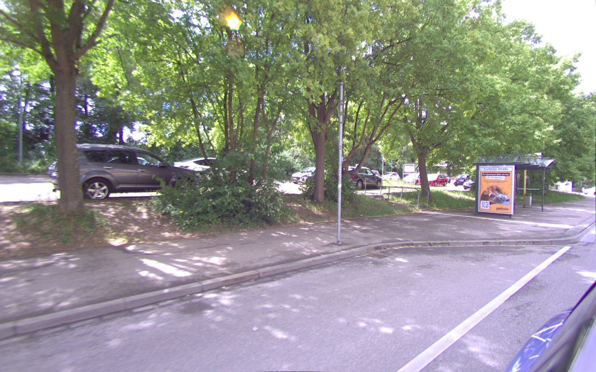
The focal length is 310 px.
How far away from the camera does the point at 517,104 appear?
14.1 meters

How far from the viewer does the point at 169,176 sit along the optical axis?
10.7m

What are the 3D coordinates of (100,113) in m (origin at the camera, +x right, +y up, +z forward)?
(-15.72, 5.36, 24.98)

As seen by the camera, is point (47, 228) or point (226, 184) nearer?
point (47, 228)

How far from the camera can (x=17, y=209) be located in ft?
23.2

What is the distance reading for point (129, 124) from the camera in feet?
76.2

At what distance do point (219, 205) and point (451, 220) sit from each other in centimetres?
841

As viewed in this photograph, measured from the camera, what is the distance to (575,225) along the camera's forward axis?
10.5 meters

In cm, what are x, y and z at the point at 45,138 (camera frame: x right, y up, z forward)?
(-2207, 381, 2738)

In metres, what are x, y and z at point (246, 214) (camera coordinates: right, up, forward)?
(-1.42, -0.92, 9.12)

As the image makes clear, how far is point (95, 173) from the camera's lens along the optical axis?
9160mm

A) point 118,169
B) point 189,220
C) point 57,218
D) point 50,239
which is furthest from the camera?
point 118,169

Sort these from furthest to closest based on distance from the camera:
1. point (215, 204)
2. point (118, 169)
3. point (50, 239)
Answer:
point (118, 169) > point (215, 204) > point (50, 239)

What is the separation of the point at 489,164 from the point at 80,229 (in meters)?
14.8

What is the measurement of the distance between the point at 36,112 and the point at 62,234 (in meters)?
28.1

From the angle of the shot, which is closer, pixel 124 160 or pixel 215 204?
pixel 215 204

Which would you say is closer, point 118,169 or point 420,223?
point 118,169

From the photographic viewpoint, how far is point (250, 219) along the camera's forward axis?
29.5ft

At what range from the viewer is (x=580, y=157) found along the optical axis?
77.4 feet

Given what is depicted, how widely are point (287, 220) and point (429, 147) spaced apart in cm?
1199

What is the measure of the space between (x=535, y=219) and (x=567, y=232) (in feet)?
10.2

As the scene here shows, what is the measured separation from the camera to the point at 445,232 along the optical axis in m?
8.79

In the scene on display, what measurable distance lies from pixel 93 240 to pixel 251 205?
4368 millimetres
